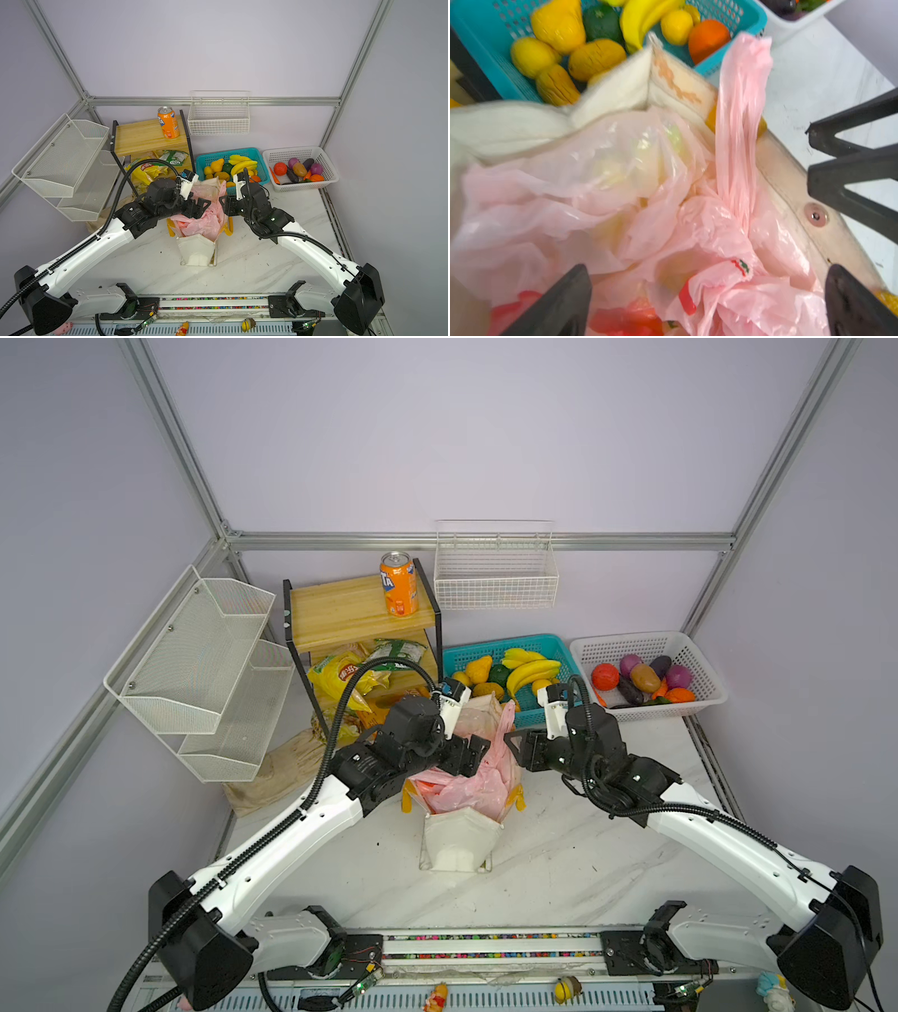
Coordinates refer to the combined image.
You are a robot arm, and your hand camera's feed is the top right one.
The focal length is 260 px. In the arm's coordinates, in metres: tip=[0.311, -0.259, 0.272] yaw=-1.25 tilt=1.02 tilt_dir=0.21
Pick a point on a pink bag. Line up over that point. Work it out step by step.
Pink bag: pixel (626, 210)
Spot straight below the gripper: (686, 291)
Offset right in the image ~ -0.039 m
Offset up in the image ~ 0.040 m
Image right, in the arm's axes = (cos(yaw), sin(yaw)) = (cos(-1.25), sin(-1.25)) = (0.315, -0.949)
Image up, in the arm's axes = (-sin(yaw), cos(yaw)) = (0.949, 0.315)
Move = offset right * image right + offset up * image up = -0.039 * (0.315, -0.949) + 0.040 * (0.949, 0.315) = (0.026, 0.050) m
Target = tip + move = (0.311, -0.259) + (0.026, 0.050) = (0.337, -0.209) m
Distance to move = sqrt(0.026**2 + 0.050**2) = 0.056 m
Already lined up (within 0.02 m)? 0.056 >= 0.02, so no
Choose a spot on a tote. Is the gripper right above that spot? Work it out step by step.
Tote: pixel (524, 128)
Spot straight below the gripper: (686, 291)
Offset right in the image ~ -0.097 m
Offset up in the image ~ 0.073 m
Image right, in the arm's axes = (cos(yaw), sin(yaw)) = (cos(-1.25), sin(-1.25)) = (0.315, -0.949)
Image up, in the arm's axes = (-sin(yaw), cos(yaw)) = (0.949, 0.315)
Move = offset right * image right + offset up * image up = -0.097 * (0.315, -0.949) + 0.073 * (0.949, 0.315) = (0.039, 0.115) m
Target = tip + move = (0.311, -0.259) + (0.039, 0.115) = (0.350, -0.144) m
Distance to move = sqrt(0.039**2 + 0.115**2) = 0.121 m
Lined up (within 0.02 m)? 0.121 >= 0.02, so no
